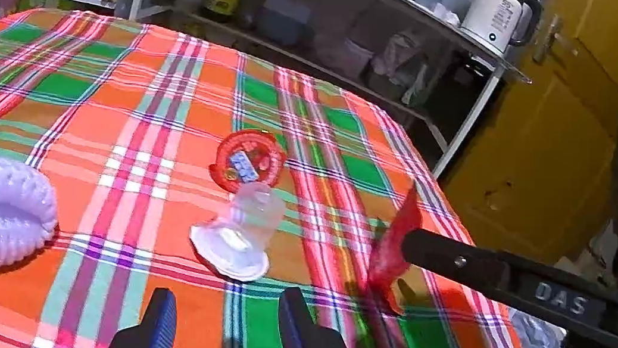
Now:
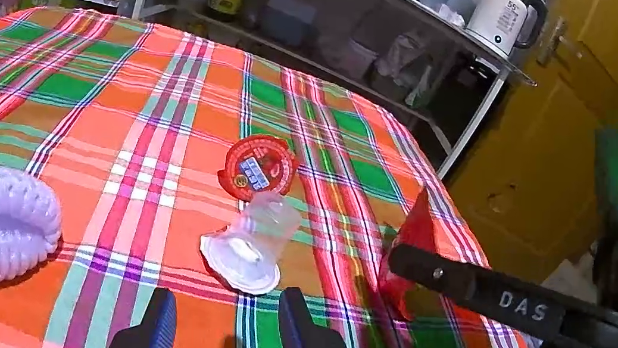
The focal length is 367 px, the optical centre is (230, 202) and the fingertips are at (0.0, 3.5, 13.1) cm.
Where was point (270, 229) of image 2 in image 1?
[258, 220]
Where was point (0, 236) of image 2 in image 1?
out of view
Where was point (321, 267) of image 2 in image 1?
[309, 257]
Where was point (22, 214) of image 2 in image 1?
[20, 202]
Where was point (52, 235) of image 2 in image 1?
[48, 223]
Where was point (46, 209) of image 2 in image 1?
[43, 198]
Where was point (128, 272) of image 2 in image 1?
[122, 259]
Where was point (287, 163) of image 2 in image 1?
[275, 156]
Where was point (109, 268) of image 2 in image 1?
[103, 255]
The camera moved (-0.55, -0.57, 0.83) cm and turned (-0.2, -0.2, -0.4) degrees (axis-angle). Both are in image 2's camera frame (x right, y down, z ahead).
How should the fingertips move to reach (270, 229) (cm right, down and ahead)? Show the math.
In image 1: (258, 220)
Lens distortion: small
Corrected for the turn = (258, 220) rotated by (0.2, 0.2, 0.4) degrees = (259, 219)
Shift in x = 259 - 270 = -11 px
Pixels from centre = 259 - 230 = 29 px
Depth = (focal length * move right - pixels from centre * move ahead) / shift = (367 * (-0.55) - 29 * 0.83) / (-11) = (-201.85 - 24.07) / (-11) = -225.92 / (-11) = 20.5 cm
Right of the camera = (x - centre x) * depth / focal length = (270 - 230) * 20.5 / 367 = 2.2 cm
Down from the camera = (y - centre y) * depth / focal length = (229 - 202) * 20.5 / 367 = 1.5 cm
Offset = (right, down, depth) - fingertips = (2.2, 1.5, 20.5) - (0.0, 3.5, 13.1) = (2.2, -2.0, 7.4) cm
If I closed now, would that point be between the fingertips? no
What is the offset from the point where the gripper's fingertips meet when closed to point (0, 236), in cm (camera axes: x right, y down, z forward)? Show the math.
In image 1: out of view, so can't triangulate
Depth by eye ≈ 12.4 cm
Right of the camera ≈ -9.1 cm
Down from the camera ≈ 1.4 cm
Offset = (right, down, depth) - fingertips = (-9.1, 1.4, 12.4) - (0.0, 3.5, 13.1) = (-9.1, -2.1, -0.7) cm
If I closed now, would that point be between the fingertips? no
